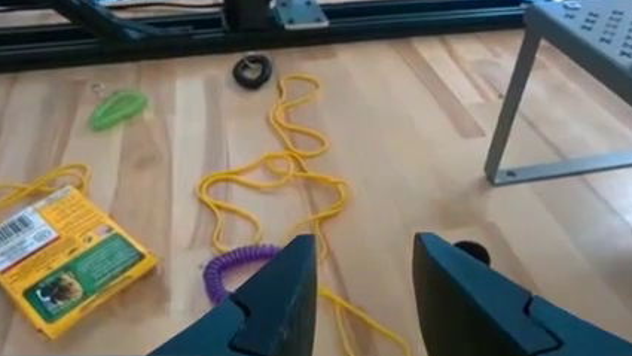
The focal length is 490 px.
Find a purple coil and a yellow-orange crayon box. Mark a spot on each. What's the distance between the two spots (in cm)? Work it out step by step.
Purple coil: pixel (253, 253), depth ≈ 30.8 cm
Yellow-orange crayon box: pixel (58, 255), depth ≈ 29.7 cm
Gap in the image plane ≈ 11.9 cm
Depth gap = 30.8 − 29.7 = 1.1 cm
Distance = √(gap in the image plane² + depth gap²) = √(11.9² + 1.1²) = 12.0 cm
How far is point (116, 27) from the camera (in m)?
0.496
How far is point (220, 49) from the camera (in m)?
0.528
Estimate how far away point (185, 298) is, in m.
0.287
